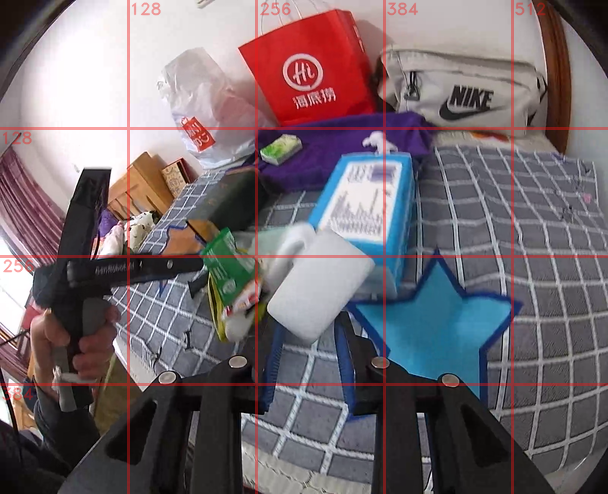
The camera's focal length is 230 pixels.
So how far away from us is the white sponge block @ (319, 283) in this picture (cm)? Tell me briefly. Close to 10.6 cm.
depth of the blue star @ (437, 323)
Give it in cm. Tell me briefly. The camera is 16.9 cm from the blue star @ (437, 323).
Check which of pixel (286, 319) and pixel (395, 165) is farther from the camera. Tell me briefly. It's pixel (395, 165).
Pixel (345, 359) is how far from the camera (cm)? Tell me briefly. 8.6 cm, roughly.
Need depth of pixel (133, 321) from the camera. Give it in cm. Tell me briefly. About 32.1 cm from the camera.
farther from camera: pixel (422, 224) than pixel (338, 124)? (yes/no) No
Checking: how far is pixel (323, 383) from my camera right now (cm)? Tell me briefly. Maybe 17.8 cm.
